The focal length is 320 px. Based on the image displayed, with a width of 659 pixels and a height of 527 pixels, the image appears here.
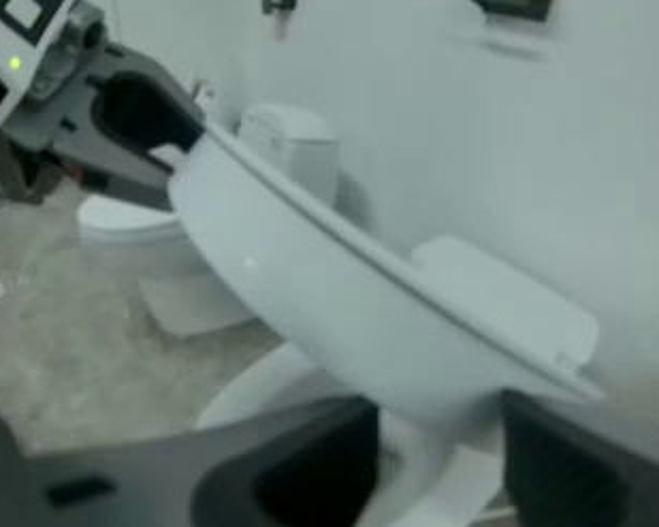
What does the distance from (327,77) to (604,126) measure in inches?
39.45

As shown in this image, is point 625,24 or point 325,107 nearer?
point 625,24

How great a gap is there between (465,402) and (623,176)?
64.0cm

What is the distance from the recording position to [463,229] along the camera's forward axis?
0.812 m

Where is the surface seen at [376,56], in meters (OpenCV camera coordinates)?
(0.114, -0.652, 0.900)

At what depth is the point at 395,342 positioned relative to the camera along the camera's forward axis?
107 millimetres

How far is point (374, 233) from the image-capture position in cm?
115.6

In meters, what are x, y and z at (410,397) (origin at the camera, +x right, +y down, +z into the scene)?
(0.026, 0.047, 0.106)

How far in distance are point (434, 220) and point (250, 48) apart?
1.564 metres

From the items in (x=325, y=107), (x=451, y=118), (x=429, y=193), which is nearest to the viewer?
(x=451, y=118)

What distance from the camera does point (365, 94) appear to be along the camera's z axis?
0.989 m

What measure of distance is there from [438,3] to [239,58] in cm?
155.9

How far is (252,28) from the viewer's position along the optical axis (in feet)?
5.284

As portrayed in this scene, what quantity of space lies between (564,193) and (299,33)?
4.149 ft

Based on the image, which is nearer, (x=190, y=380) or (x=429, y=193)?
(x=429, y=193)

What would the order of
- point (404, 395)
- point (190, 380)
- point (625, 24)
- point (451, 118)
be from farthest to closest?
point (190, 380) > point (451, 118) > point (625, 24) > point (404, 395)

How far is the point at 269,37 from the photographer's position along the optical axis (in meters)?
1.465

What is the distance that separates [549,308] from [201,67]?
8.337ft

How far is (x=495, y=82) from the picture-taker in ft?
1.977

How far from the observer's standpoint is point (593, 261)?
1.732ft

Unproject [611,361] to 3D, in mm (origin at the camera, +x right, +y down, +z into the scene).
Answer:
(634, 252, 544)

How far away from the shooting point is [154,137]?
24.4 cm

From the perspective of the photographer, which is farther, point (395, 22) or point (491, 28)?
point (395, 22)
